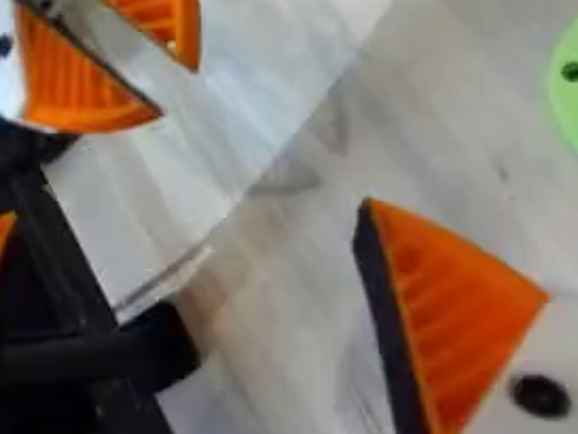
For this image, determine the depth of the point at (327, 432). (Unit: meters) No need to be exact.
0.43 meters

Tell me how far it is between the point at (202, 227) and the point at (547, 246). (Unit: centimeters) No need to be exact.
19 centimeters

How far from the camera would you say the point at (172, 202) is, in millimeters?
475 millimeters

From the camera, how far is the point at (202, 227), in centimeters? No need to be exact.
47 centimeters

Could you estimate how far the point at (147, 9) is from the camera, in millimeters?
290 millimeters

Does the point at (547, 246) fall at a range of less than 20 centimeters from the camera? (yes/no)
no

